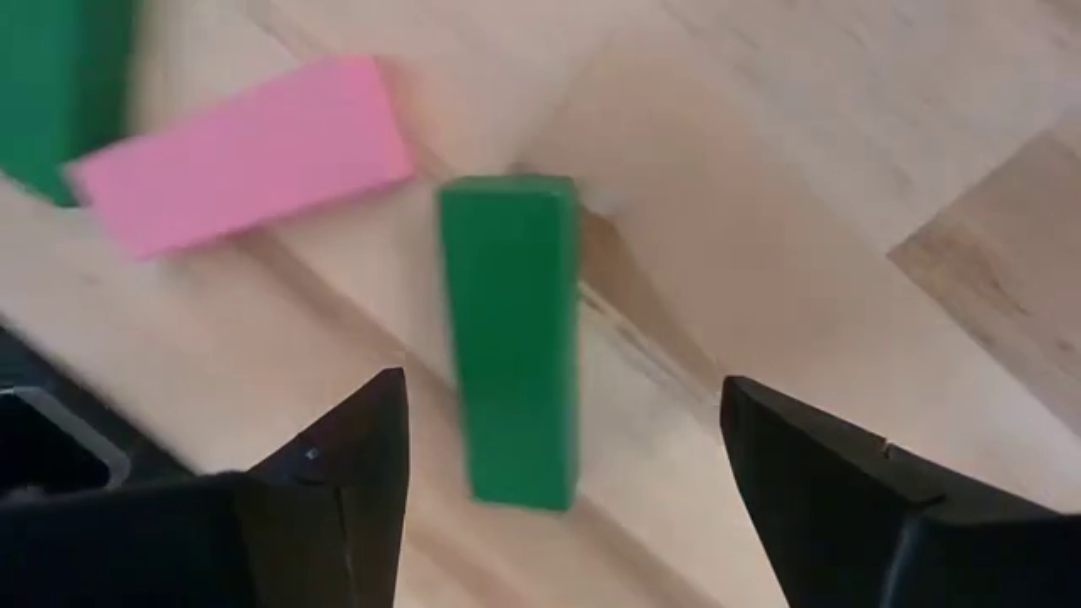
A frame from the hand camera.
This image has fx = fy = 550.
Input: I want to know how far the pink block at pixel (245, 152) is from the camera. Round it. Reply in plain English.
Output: About 11 cm.
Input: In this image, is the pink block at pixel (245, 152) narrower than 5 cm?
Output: Yep
